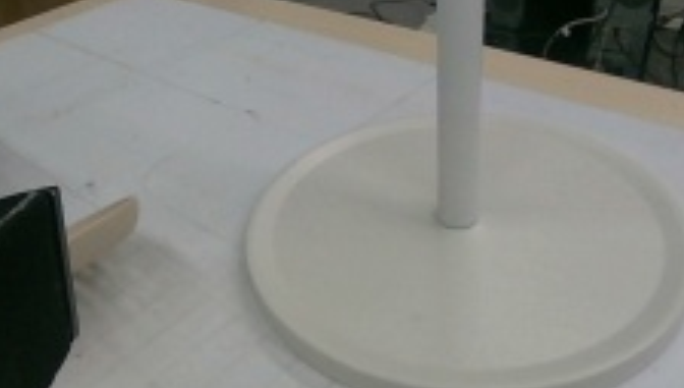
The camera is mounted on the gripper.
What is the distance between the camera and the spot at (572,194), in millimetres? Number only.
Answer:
334
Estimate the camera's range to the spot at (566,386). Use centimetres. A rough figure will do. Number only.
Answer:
24
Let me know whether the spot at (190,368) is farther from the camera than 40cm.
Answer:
No.
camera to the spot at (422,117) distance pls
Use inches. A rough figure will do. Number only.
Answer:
16
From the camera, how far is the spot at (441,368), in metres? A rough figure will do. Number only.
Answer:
0.25
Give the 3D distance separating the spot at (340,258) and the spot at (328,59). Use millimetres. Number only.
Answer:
255
